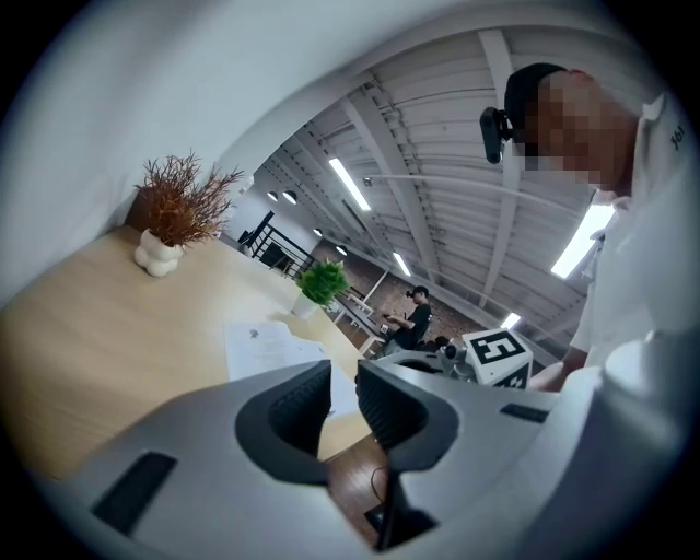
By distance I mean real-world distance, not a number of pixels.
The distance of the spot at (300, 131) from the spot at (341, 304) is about 3.50 m.
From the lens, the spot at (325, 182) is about 4.12 m away.
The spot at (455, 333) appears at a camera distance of 3.77 m.
